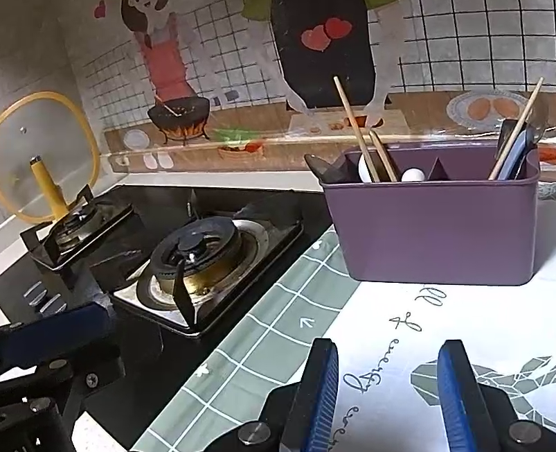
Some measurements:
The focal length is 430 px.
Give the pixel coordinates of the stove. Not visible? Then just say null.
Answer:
<208, 265>
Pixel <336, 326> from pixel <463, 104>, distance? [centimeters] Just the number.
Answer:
32.5
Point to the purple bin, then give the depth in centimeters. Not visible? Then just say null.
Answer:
<437, 223>, 33.5 centimeters
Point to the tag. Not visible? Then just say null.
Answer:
null
